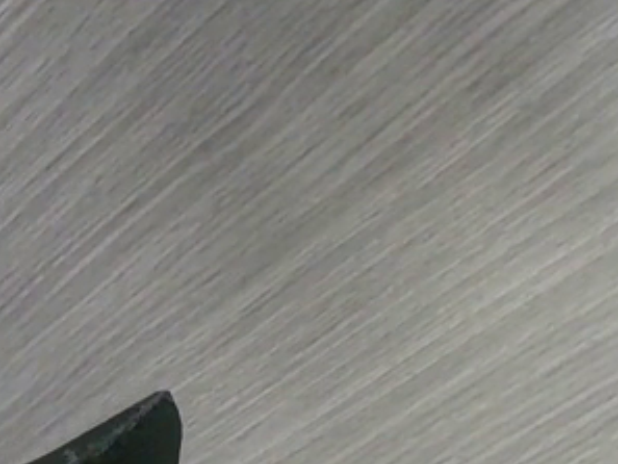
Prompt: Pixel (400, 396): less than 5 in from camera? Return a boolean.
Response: False

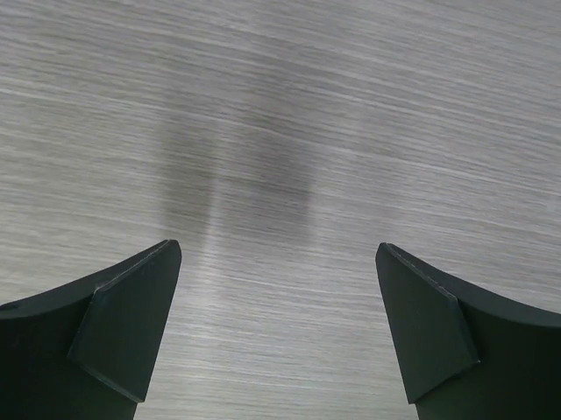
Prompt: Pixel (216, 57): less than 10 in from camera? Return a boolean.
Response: True

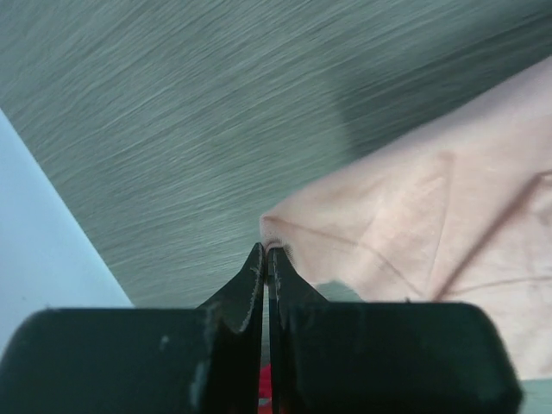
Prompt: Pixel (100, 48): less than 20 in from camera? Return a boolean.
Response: True

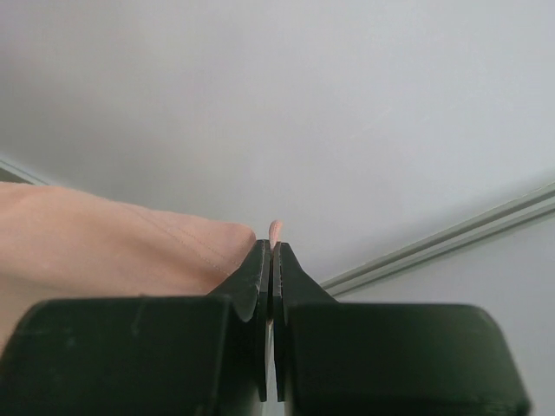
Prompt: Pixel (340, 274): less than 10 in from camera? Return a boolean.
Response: False

